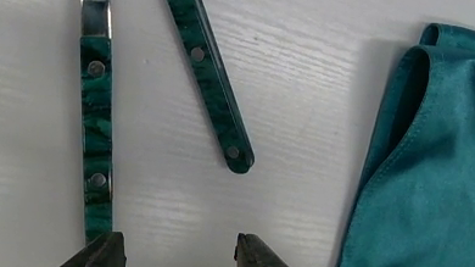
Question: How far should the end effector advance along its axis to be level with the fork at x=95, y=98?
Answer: About 2.7 inches

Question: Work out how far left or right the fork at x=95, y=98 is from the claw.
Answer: 1.4 inches left

